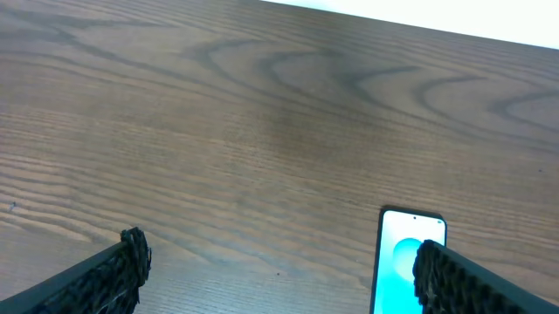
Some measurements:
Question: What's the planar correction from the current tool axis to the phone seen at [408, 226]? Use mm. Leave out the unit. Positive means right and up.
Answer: (144, -140)

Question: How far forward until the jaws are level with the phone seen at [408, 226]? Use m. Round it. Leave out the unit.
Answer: 0.18

